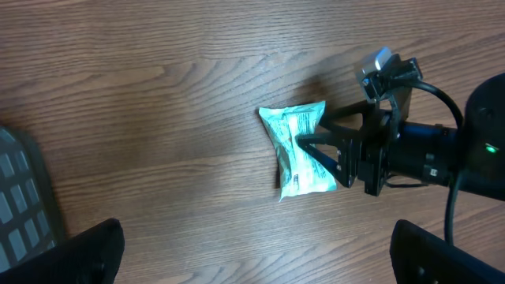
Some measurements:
Which direction, left or right, aligns the end effector with the white packet at (x=289, y=122)? Right
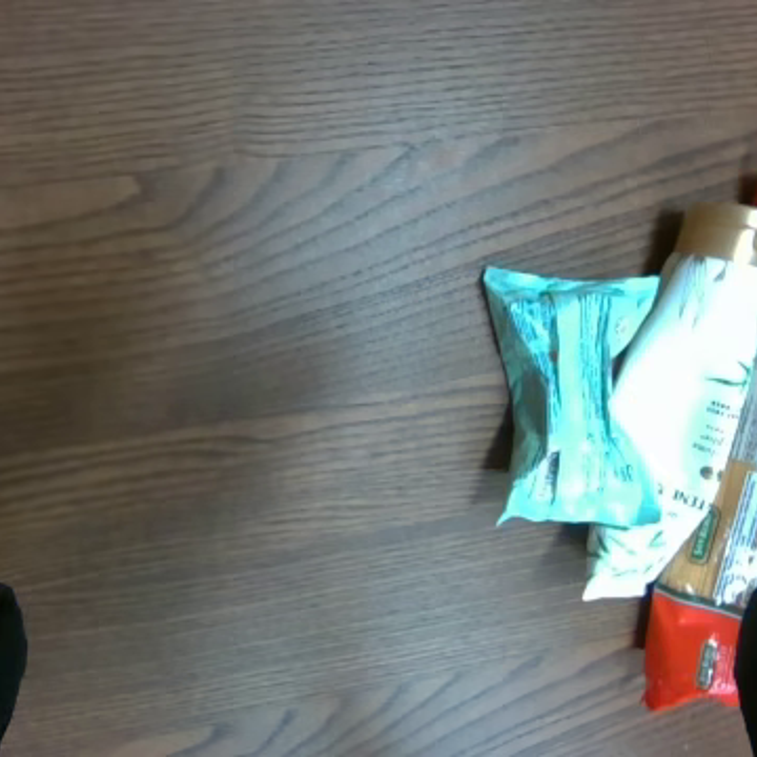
Which direction, left or right, aligns the end effector with the teal packet at (x=566, y=322)? Right
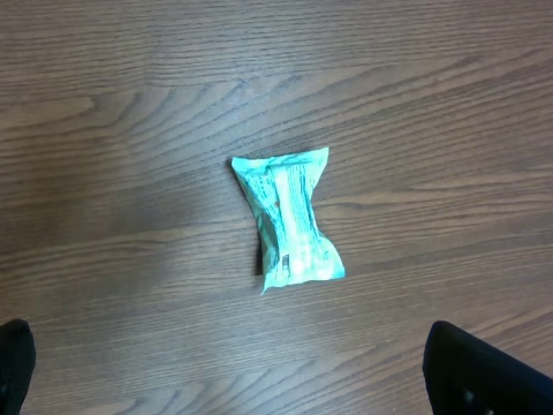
Which direction, left or right, aligns the end effector with the teal packet at (x=277, y=179)? Right
